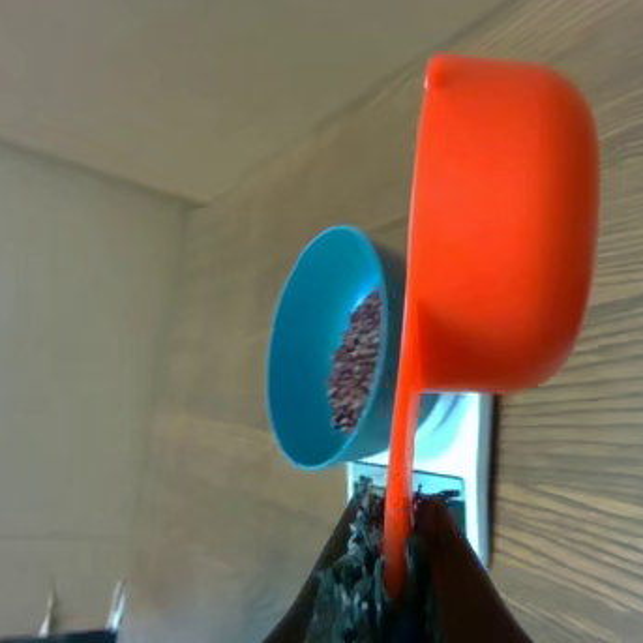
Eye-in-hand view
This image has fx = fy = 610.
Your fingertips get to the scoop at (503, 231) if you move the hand 1 centimetre right, 4 centimetres up and 2 centimetres forward.
